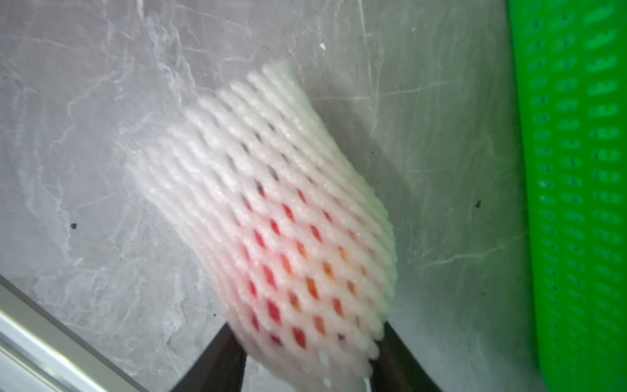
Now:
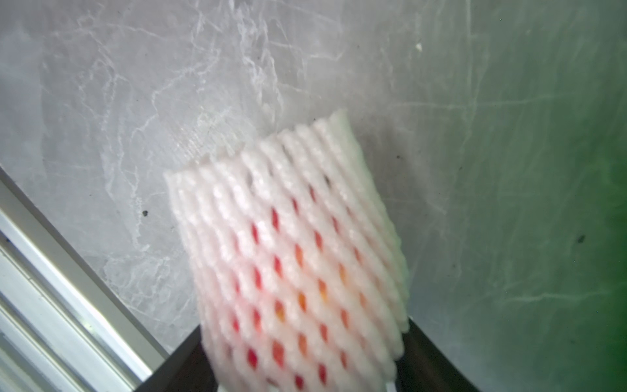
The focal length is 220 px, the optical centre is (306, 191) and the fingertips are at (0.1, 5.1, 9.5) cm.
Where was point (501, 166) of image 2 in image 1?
[406, 147]
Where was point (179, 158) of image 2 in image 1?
[103, 167]
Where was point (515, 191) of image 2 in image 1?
[420, 169]
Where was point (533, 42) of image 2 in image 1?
[419, 37]
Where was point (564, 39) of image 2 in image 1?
[443, 33]
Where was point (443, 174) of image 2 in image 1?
[358, 159]
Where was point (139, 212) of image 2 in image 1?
[67, 225]
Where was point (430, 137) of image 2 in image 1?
[343, 126]
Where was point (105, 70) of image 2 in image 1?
[12, 84]
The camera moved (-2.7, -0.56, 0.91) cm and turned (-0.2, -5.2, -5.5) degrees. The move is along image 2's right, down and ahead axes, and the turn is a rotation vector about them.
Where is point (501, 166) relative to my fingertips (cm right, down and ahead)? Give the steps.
In image 1: (406, 147)
Lens distortion: small
With the camera's turn undone = (406, 147) rotated by (0.2, 5.2, 5.5) degrees = (435, 155)
Shift in x = 435 - 501 = -66 px
Pixels from centre = 435 - 306 = 129 px
Depth = (focal length × move right - pixels from centre × move ahead) / shift = (220 × (-2.7) - 129 × 0.91) / (-66) = (-594 - 117.39) / (-66) = -711.39 / (-66) = 10.8 cm
Right of the camera = (x - centre x) × depth / focal length = (501 - 306) × 10.8 / 220 = 9.6 cm
Down from the camera = (y - centre y) × depth / focal length = (166 - 191) × 10.8 / 220 = -1.2 cm
Offset = (right, down, depth) - fingertips = (9.6, -1.2, 10.8) - (0.1, 5.1, 9.5) = (9.5, -6.3, 1.3) cm
Between the fingers? no
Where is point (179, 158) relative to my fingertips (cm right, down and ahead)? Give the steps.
In image 1: (103, 167)
Lens distortion: small
With the camera's turn undone = (103, 167) rotated by (0.2, 5.2, 5.5) degrees = (140, 151)
Shift in x = 140 - 179 = -39 px
Pixels from centre = 140 - 306 = -166 px
Depth = (focal length × move right - pixels from centre × move ahead) / shift = (220 × (-2.7) - (-166) × 0.91) / (-39) = (-594 - (-151.06)) / (-39) = -442.94 / (-39) = 11.4 cm
Right of the camera = (x - centre x) × depth / focal length = (179 - 306) × 11.4 / 220 = -6.6 cm
Down from the camera = (y - centre y) × depth / focal length = (158 - 191) × 11.4 / 220 = -1.7 cm
Offset = (right, down, depth) - fingertips = (-6.6, -1.7, 11.4) - (0.1, 5.1, 9.5) = (-6.7, -6.8, 1.9) cm
Between the fingers? no
